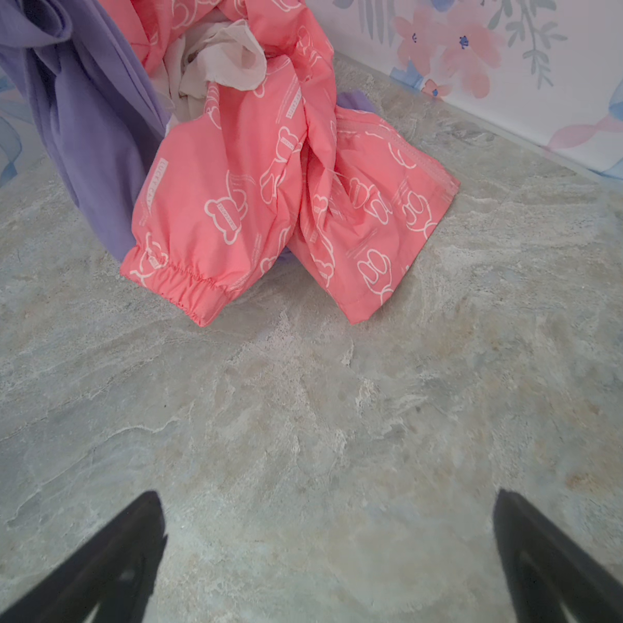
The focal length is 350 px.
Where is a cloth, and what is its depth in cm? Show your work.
Pixel: (60, 48)
Edges: (36, 125), (133, 53)
Size in the image = sqrt((133 - 36)^2 + (125 - 53)^2) = 121 px
Physical size ≈ 8.3 cm
Depth = focal length * physical size / size in the image = 350 * 8.3 / 121 = 24.0 cm
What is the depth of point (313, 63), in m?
0.377
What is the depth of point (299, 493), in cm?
30.3
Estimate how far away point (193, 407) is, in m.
0.339
